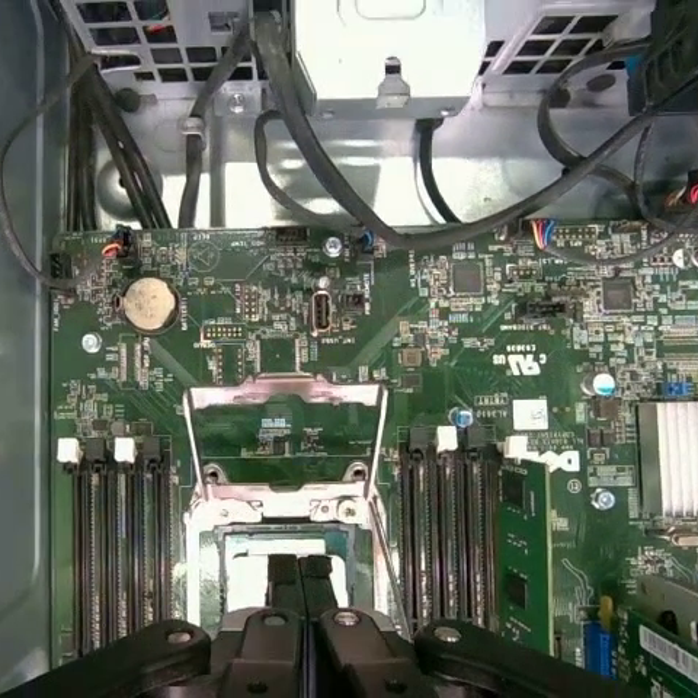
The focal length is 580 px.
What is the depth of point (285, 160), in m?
0.240
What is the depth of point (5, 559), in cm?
18.9
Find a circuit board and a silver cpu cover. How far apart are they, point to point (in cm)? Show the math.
Circuit board: at (490, 338), depth: about 22.2 cm
Silver cpu cover: at (687, 436), depth: about 20.9 cm
Difference in the image plane: about 7.7 cm
Depth difference = 22.2 - 20.9 = 1.3 cm
Total distance = sqrt(difference in the image plane^2 + depth difference^2) = sqrt(7.7^2 + 1.3^2) = 7.8 cm
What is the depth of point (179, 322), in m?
0.224
